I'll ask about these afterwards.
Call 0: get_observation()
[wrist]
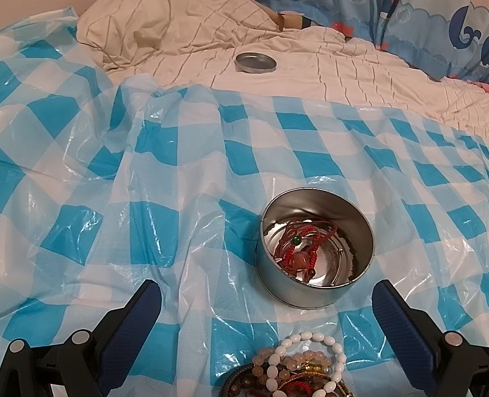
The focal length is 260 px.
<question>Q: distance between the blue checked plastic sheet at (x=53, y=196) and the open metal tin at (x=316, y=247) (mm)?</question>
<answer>257 millimetres.</answer>
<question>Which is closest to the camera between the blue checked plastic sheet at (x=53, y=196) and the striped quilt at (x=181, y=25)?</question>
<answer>The blue checked plastic sheet.</answer>
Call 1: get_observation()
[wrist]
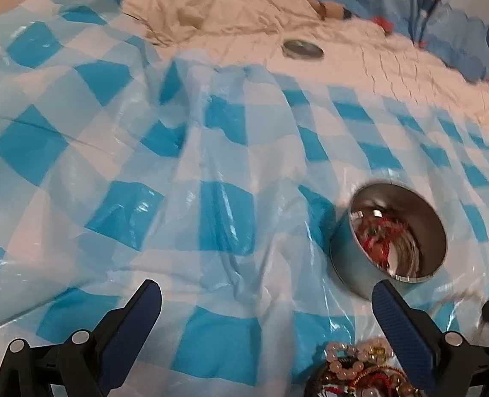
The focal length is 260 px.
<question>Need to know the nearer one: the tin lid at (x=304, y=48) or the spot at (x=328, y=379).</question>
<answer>The spot at (x=328, y=379).</answer>
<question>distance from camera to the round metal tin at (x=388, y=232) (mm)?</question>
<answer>202 millimetres.</answer>
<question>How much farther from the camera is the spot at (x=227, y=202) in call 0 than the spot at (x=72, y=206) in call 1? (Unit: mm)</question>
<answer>56 millimetres.</answer>
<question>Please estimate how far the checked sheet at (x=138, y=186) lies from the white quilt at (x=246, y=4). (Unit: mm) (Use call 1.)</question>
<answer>663 millimetres.</answer>
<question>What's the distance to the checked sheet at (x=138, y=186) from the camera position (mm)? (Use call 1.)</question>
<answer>208 millimetres.</answer>
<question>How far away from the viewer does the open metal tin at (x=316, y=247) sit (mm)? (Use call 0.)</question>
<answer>218 millimetres.</answer>
